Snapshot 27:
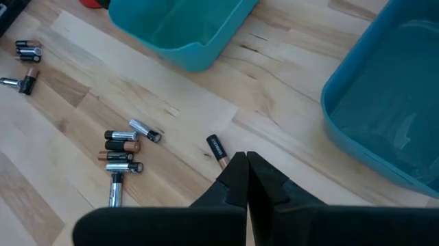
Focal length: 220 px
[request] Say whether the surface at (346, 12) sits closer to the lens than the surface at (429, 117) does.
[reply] nope
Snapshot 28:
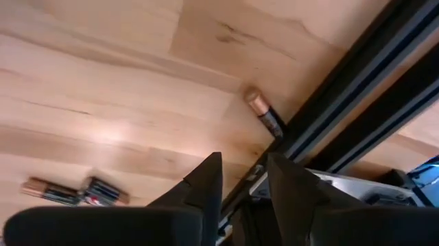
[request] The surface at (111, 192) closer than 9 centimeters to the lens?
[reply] nope
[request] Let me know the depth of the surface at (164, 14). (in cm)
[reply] 11.8
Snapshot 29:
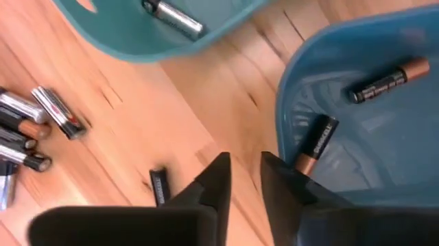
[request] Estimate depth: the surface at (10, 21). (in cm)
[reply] 18.5
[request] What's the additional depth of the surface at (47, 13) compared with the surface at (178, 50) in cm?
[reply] 7.2
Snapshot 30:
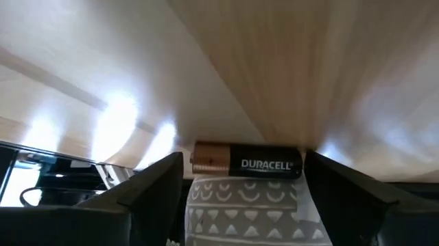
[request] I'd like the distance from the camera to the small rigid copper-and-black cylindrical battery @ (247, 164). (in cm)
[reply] 10.0
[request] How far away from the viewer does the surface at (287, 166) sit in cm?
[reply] 9.9
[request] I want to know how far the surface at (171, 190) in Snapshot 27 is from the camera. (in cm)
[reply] 27.8
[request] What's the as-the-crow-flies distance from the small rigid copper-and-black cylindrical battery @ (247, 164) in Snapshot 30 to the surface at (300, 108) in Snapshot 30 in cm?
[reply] 3.9
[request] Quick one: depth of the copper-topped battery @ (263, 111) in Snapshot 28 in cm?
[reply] 16.7
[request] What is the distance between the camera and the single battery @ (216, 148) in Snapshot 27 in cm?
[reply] 26.6
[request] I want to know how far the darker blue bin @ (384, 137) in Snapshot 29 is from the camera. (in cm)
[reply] 16.5
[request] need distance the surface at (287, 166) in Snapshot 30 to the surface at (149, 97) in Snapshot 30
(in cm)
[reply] 6.6
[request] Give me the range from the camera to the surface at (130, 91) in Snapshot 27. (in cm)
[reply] 33.6
